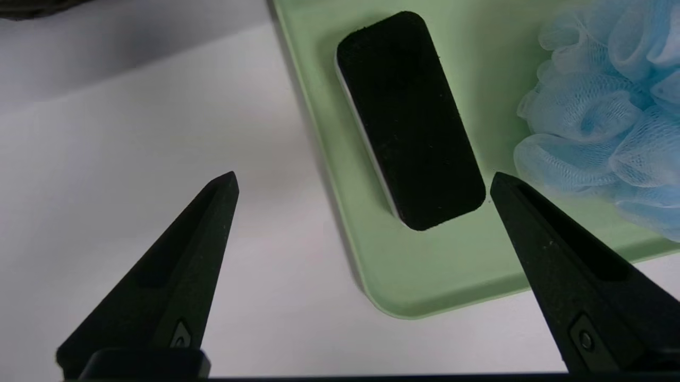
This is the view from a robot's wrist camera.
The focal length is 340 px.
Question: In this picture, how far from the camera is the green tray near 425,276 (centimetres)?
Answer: Approx. 25.0 cm.

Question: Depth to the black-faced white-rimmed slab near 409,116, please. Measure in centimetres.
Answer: Approx. 20.1 cm.

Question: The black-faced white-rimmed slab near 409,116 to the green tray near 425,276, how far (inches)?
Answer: Approx. 4.7 in.

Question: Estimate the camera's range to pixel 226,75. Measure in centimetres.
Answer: Approx. 23.4 cm.

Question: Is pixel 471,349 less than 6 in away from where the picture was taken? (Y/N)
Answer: N.

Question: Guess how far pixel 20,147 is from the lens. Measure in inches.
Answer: Approx. 9.8 in.

